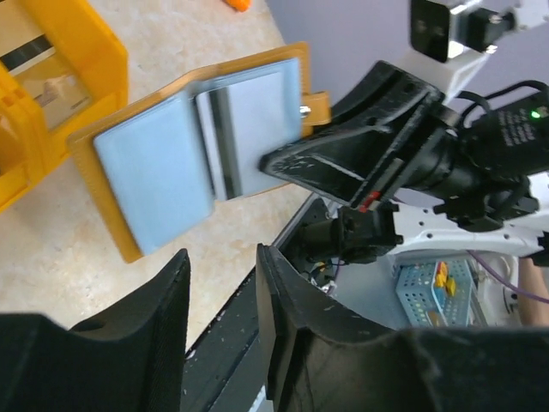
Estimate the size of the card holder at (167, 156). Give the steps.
Physical span ≈ 15.3 cm
Edges: (95, 202), (309, 89)
Span in the image = sqrt((309 - 95)^2 + (202 - 89)^2) = 242 px
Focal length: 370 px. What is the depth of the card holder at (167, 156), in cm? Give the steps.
Depth = focal length * physical span / span in the image = 370 * 15.3 / 242 = 23.4 cm
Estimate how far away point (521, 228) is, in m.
0.478
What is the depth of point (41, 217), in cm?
33.3
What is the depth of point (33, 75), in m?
0.335
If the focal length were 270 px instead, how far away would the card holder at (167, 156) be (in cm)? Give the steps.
Depth = focal length * physical span / span in the image = 270 * 15.3 / 242 = 17.1 cm
